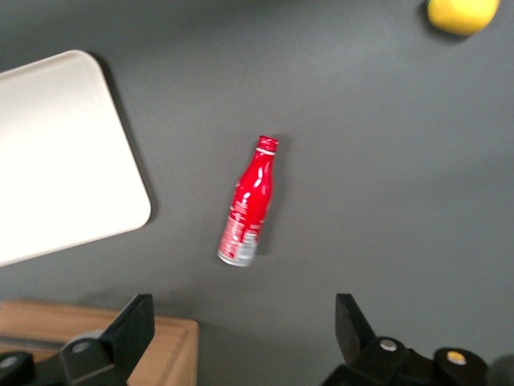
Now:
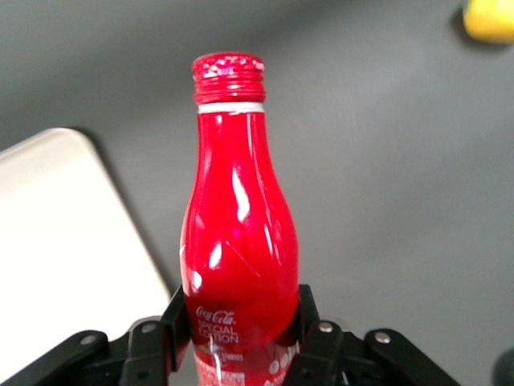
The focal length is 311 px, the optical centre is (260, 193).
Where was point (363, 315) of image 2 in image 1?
[306, 248]
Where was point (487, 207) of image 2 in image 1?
[423, 174]
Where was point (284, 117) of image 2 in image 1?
[265, 71]
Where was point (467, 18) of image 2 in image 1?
[431, 7]
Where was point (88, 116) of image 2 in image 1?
[102, 44]
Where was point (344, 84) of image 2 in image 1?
[319, 49]
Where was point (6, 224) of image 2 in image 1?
[24, 126]
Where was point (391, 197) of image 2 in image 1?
[344, 153]
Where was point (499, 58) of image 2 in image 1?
[454, 47]
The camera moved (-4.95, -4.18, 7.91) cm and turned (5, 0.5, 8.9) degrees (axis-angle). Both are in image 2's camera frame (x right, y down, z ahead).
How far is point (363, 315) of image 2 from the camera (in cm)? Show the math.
Same point in image 1: (306, 248)
Lens distortion: small
Without the rotation = (306, 248) rotated by (-5, -0.5, -8.9) degrees = (314, 269)
Disparity in x = 314 - 363 = -49 px
Pixels from centre = 314 - 260 = 54 px
Depth = (focal length * move right - pixels from centre * move ahead) / disparity = (311 * (-4.95) - 54 * 7.91) / (-49) = (-1539.45 - 427.14) / (-49) = -1966.59 / (-49) = 40.1 cm
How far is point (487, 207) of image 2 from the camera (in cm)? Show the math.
Same point in image 1: (423, 174)
Lens distortion: small
Without the rotation = (423, 174) rotated by (-5, -0.5, -8.9) degrees = (416, 177)
Disparity in x = 416 - 487 = -71 px
Pixels from centre = 416 - 260 = 156 px
Depth = (focal length * move right - pixels from centre * move ahead) / disparity = (311 * (-4.95) - 156 * 7.91) / (-71) = (-1539.45 - 1233.96) / (-71) = -2773.41 / (-71) = 39.1 cm
